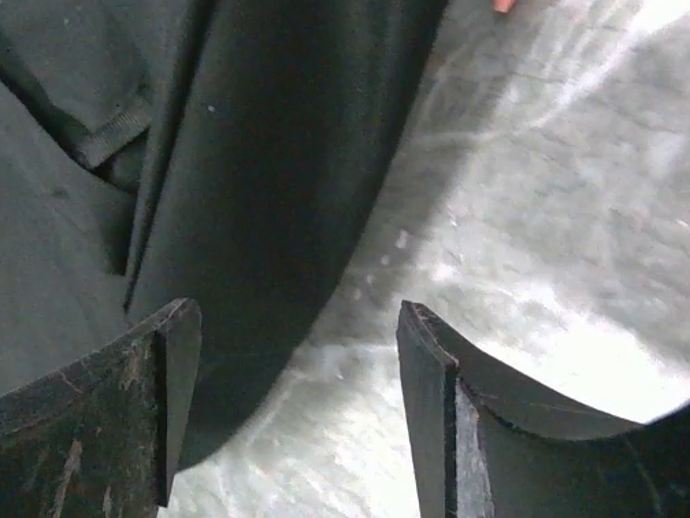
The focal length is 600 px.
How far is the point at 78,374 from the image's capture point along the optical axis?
9.4cm

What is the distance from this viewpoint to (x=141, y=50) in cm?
18.6

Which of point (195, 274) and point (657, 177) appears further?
point (195, 274)

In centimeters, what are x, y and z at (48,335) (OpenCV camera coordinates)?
(-14.5, 3.7, 28.4)

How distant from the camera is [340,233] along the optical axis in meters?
0.195

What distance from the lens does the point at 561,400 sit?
8.4 cm

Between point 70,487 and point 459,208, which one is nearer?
point 70,487

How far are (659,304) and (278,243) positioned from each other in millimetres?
109

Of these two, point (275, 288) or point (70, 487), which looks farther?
point (275, 288)

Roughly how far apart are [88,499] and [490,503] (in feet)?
0.170

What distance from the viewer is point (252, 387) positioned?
245 millimetres

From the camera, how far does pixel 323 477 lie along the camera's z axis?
0.252 metres

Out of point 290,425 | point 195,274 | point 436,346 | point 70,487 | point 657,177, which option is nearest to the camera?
point 70,487

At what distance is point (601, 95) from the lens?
157mm

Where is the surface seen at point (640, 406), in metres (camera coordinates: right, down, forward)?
(0.078, 0.039, 0.161)

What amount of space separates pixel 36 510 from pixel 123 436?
2.8cm

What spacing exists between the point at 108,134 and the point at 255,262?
67mm

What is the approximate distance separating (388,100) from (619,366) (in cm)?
9.7

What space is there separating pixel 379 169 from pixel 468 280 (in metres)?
0.046

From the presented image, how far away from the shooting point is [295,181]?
18.2cm

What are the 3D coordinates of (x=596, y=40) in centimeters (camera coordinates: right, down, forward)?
(6.6, -5.8, 15.7)

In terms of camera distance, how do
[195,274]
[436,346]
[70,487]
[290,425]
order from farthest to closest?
[290,425] → [195,274] → [436,346] → [70,487]

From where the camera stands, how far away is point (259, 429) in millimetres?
280
